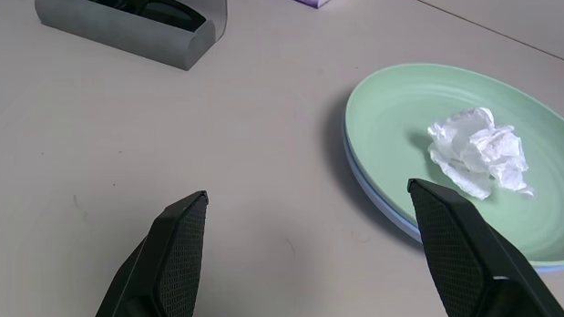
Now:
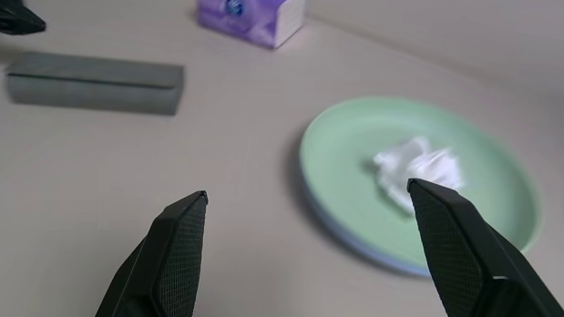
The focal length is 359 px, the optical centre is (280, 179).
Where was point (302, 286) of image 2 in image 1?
[337, 264]
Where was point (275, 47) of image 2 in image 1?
[318, 6]
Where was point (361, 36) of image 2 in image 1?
[412, 1]
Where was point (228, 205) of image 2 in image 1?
[259, 169]
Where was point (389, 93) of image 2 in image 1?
[441, 63]
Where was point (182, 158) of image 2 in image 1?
[212, 115]
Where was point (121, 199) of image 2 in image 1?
[144, 153]
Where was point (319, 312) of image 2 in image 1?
[355, 295]
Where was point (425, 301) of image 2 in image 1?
hidden
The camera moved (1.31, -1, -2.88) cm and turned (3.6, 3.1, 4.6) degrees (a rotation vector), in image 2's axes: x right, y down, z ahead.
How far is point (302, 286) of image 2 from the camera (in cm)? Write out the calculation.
Same point in image 1: (337, 264)
Lens distortion: small
Without the rotation = (337, 264) rotated by (-3.6, -3.1, -4.6) degrees = (326, 283)
Parallax in x = 326 - 302 = 24 px
Pixels from centre = 326 - 280 = 46 px
Depth = (focal length · move right - pixels from centre · move ahead) / parallax = (359 · 1.31 - 46 · (-2.88)) / 24 = (470.29 - (-132.48)) / 24 = 602.77 / 24 = 25.1 cm
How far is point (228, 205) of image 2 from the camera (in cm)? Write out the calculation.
Same point in image 1: (259, 169)
Lens distortion: small
Without the rotation = (259, 169) rotated by (-3.6, -3.1, -4.6) degrees = (240, 194)
Parallax in x = 240 - 228 = 12 px
Pixels from centre = 240 - 280 = -40 px
Depth = (focal length · move right - pixels from centre · move ahead) / parallax = (359 · 1.31 - (-40) · (-2.88)) / 12 = (470.29 - 115.2) / 12 = 355.09 / 12 = 29.6 cm
